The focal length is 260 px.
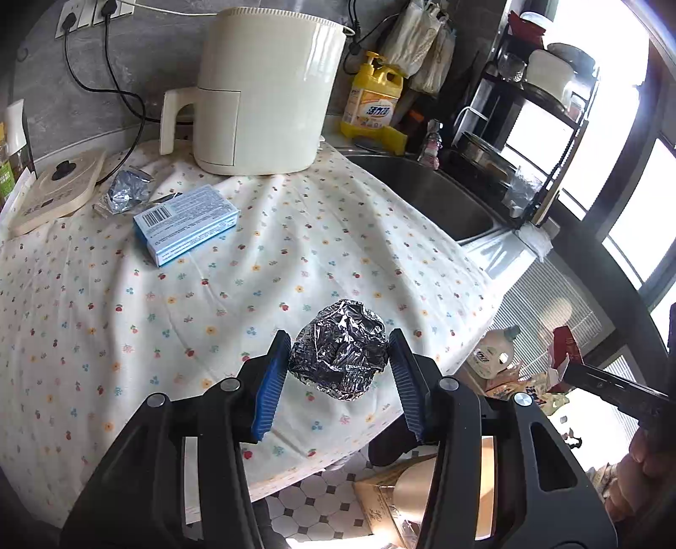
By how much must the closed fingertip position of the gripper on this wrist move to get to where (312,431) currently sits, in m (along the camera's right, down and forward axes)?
(-0.017, 0.076, 0.023)

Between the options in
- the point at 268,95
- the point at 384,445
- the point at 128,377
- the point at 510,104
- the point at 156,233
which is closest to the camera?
the point at 128,377

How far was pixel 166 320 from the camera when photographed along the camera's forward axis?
0.178m

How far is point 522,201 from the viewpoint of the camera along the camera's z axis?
497 millimetres

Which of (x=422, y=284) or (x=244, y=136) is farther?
(x=244, y=136)

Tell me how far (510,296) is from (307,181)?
0.820 meters

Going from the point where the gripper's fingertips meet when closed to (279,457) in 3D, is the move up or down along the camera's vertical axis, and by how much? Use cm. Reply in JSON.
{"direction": "down", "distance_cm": 8.8}

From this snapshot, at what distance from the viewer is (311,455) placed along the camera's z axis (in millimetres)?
148

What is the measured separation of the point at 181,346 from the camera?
0.168 m

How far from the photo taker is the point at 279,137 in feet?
1.071

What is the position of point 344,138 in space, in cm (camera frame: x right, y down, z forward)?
(1.7, -33.4, 59.9)

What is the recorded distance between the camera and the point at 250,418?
0.064m

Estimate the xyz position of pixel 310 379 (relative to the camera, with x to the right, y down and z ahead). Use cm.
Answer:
(-1.1, 4.5, 10.0)

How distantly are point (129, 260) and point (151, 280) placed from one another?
0.034m

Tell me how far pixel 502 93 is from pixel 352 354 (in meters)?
0.928

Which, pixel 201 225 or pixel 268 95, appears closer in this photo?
pixel 201 225

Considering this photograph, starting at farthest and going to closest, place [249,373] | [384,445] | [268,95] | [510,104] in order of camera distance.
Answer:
[384,445] → [510,104] → [268,95] → [249,373]

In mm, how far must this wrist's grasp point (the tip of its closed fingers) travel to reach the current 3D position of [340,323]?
34

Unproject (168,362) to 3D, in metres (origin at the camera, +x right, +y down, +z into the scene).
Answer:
(-0.127, 0.070, 0.156)

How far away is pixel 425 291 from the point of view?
0.268 metres

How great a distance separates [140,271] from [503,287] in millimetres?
466

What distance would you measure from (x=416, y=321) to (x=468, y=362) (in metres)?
0.835

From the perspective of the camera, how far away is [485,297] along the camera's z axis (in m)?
0.298

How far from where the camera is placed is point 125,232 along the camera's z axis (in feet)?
0.739

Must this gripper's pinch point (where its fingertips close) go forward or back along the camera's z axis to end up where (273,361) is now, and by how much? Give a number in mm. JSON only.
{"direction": "back", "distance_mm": 40}

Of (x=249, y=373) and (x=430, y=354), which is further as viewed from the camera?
(x=430, y=354)

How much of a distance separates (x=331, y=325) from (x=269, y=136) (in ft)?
1.030
